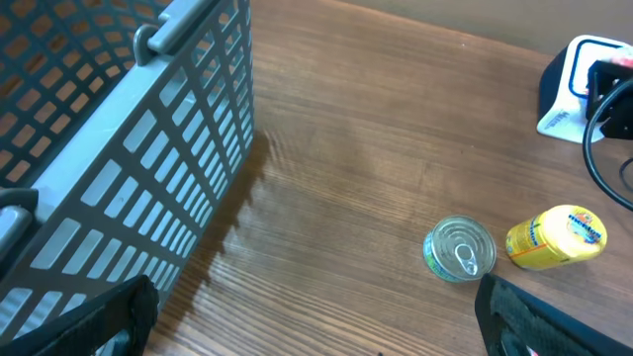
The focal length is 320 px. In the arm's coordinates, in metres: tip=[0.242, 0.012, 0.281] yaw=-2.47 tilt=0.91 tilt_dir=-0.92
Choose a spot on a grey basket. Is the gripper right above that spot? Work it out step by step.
Grey basket: at (131, 172)
Going straight down, the gripper lands at: (308, 323)
Error right in the image ≈ -0.110 m
Error up in the image ≈ 0.076 m
Image right, in the arm's axes = (cos(yaw), sin(yaw)) = (cos(-2.47), sin(-2.47)) = (-0.783, -0.622)
Image up, in the arm's axes = (-sin(yaw), cos(yaw)) = (0.622, -0.783)
Move = error right × image right + error up × image up = -0.110 × (-0.783, -0.622) + 0.076 × (0.622, -0.783) = (0.133, 0.009) m
Goal = tip + move = (0.242, 0.012) + (0.133, 0.009) = (0.375, 0.021) m
Distance to move = √(0.133² + 0.009²) = 0.133 m
Lined up (within 0.02 m)? 0.133 ≥ 0.02, so no
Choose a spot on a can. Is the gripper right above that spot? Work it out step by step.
Can: at (458, 248)
Going straight down, the gripper lands at: (308, 323)
Error right in the image ≈ 0.172 m
Error up in the image ≈ 0.079 m
Image right, in the arm's axes = (cos(yaw), sin(yaw)) = (cos(-2.47), sin(-2.47)) = (-0.783, -0.622)
Image up, in the arm's axes = (-sin(yaw), cos(yaw)) = (0.622, -0.783)
Move = error right × image right + error up × image up = 0.172 × (-0.783, -0.622) + 0.079 × (0.622, -0.783) = (-0.086, -0.169) m
Goal = tip + move = (0.242, 0.012) + (-0.086, -0.169) = (0.156, -0.157) m
Distance to move = √((-0.086)² + (-0.169)²) = 0.190 m
Lined up (within 0.02 m)? 0.190 ≥ 0.02, so no
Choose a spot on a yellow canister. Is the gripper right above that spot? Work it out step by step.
Yellow canister: at (559, 238)
Going straight down, the gripper lands at: (308, 323)
Error right in the image ≈ 0.250 m
Error up in the image ≈ 0.076 m
Image right, in the arm's axes = (cos(yaw), sin(yaw)) = (cos(-2.47), sin(-2.47)) = (-0.783, -0.622)
Image up, in the arm's axes = (-sin(yaw), cos(yaw)) = (0.622, -0.783)
Move = error right × image right + error up × image up = 0.250 × (-0.783, -0.622) + 0.076 × (0.622, -0.783) = (-0.148, -0.215) m
Goal = tip + move = (0.242, 0.012) + (-0.148, -0.215) = (0.094, -0.203) m
Distance to move = √((-0.148)² + (-0.215)²) = 0.261 m
Lined up (within 0.02 m)? 0.261 ≥ 0.02, so no
